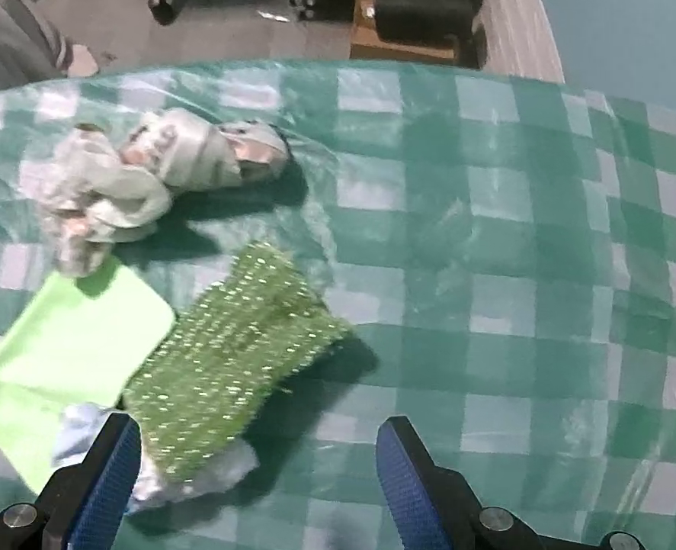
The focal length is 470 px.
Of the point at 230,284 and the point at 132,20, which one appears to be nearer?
the point at 230,284

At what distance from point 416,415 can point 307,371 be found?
5.8cm

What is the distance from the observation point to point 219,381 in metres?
0.194

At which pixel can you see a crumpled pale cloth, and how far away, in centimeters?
[138,172], 20.3 centimeters

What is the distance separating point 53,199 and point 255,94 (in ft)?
0.428

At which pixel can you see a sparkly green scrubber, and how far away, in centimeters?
[238, 348], 20.8 centimeters

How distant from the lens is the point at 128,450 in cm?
9.8

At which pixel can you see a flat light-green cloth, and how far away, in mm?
(70,348), 229 mm

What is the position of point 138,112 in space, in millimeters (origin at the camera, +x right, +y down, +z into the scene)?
(-121, -104, 263)

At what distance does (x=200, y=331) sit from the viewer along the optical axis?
0.708ft

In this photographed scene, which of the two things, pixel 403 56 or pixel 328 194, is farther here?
pixel 403 56

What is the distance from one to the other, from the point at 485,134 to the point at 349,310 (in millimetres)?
128

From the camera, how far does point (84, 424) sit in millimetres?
185

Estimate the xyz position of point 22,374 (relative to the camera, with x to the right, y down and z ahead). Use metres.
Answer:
(-0.181, 0.057, 0.224)

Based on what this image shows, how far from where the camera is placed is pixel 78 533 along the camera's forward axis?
64 millimetres

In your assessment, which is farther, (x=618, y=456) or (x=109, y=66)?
(x=109, y=66)

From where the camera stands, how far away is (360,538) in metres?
0.206

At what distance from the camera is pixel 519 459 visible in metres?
0.212

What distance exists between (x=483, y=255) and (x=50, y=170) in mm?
235

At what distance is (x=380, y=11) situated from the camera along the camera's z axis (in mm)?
918

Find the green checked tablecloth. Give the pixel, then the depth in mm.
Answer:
[542,240], 237 mm
